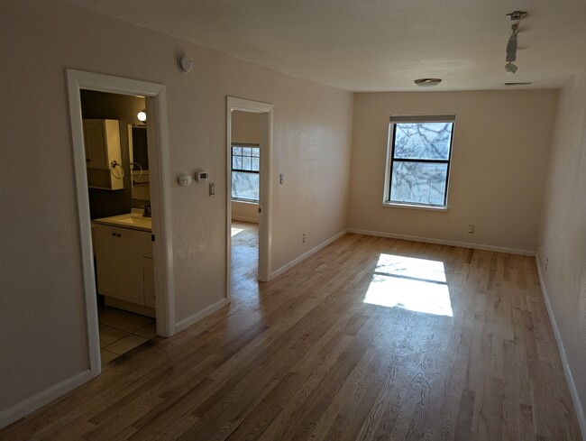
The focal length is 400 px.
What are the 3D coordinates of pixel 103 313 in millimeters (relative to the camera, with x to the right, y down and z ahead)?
(-1760, 861, 3711)

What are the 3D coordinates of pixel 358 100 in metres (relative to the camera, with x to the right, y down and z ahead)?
(1.08, -1.98, 6.62)

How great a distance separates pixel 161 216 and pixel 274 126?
181 cm

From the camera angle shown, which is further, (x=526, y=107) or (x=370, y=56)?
(x=526, y=107)

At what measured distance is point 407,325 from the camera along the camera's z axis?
3625 millimetres

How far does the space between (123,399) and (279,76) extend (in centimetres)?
333

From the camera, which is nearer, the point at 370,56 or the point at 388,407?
the point at 388,407

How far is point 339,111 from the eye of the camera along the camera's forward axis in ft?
19.8

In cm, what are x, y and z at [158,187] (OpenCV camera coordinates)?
(-100, -25, 297)

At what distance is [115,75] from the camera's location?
8.26ft

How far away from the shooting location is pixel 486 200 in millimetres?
6070

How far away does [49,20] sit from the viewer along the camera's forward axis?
2.12 metres

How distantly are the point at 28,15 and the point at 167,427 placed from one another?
2311 millimetres

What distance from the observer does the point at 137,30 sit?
2.62 meters

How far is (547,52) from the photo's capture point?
10.2ft

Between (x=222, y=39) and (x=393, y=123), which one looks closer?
(x=222, y=39)

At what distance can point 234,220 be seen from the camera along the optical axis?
25.9 ft

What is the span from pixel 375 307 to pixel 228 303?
4.78 feet

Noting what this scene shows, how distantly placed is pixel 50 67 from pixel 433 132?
5.47m

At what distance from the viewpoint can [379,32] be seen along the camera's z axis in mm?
2594

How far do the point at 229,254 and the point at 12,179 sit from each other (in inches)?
79.7

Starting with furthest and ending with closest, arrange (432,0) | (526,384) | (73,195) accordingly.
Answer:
(526,384)
(73,195)
(432,0)

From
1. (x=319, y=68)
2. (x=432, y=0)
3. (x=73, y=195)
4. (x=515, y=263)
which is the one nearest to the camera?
(x=432, y=0)
